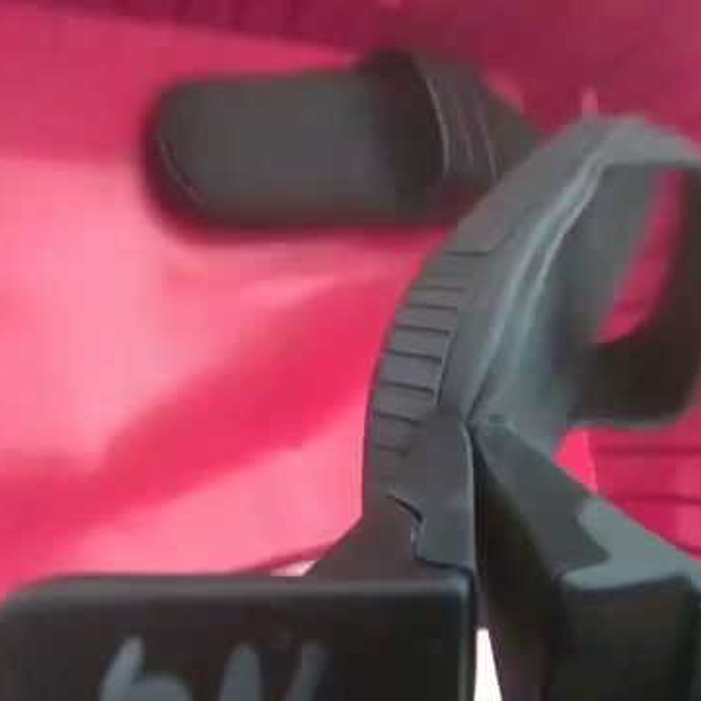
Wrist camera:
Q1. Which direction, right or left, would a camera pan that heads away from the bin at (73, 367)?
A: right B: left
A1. A: right

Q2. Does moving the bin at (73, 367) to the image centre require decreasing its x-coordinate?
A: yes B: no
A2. B: no

